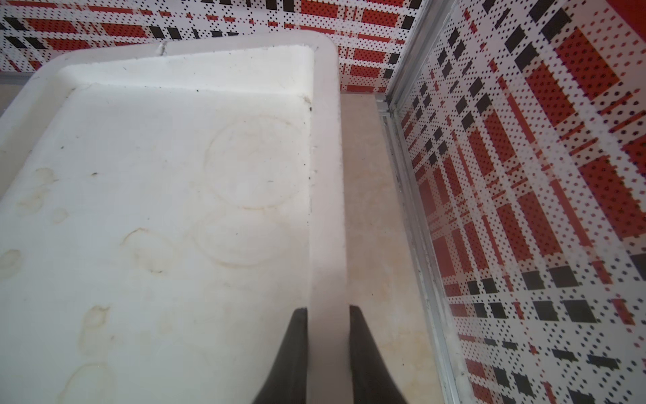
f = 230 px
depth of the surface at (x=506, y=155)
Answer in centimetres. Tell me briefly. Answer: Somewhere near 30.7cm.
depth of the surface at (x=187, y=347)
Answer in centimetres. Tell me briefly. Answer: Somewhere near 10.3cm.
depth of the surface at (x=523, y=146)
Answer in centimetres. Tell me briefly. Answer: Somewhere near 28.4cm.
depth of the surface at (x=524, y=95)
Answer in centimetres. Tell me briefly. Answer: Somewhere near 28.0cm.
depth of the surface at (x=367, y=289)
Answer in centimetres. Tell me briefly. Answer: Somewhere near 37.7cm.
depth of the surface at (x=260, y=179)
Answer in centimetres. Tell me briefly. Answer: Somewhere near 13.4cm.
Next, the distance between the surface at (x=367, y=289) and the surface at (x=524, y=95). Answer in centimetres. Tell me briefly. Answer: I'd say 32.8cm.
